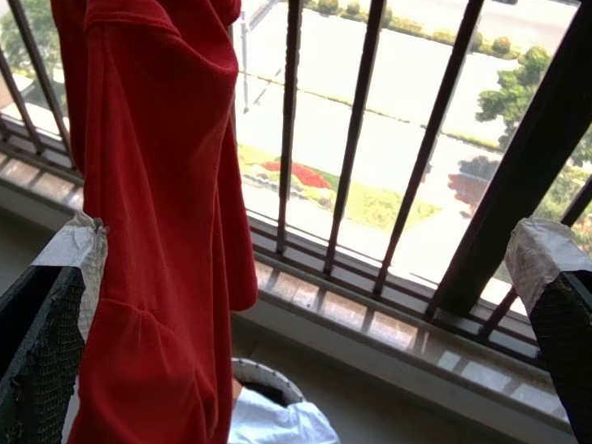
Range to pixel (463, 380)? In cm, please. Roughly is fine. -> 119 cm.
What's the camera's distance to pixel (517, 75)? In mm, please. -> 805 mm.
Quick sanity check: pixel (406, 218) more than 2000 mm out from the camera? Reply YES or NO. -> NO.
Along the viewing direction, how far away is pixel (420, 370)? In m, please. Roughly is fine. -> 1.28 m.
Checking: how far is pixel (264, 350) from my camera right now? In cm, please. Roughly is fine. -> 149 cm.
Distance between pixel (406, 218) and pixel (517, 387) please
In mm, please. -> 475 mm.
